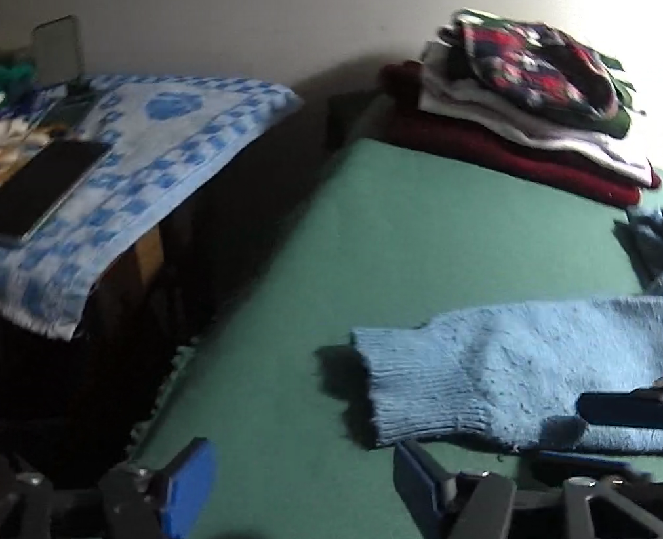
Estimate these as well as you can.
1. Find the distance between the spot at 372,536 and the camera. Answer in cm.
The depth is 17.7 centimetres.
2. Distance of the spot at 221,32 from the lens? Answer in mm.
About 648 millimetres from the camera.
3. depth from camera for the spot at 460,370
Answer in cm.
It's roughly 23.8 centimetres from the lens.
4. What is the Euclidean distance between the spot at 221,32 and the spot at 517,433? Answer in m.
The distance is about 0.657 metres.
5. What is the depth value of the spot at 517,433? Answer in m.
Around 0.215 metres.
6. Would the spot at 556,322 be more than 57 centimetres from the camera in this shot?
No.
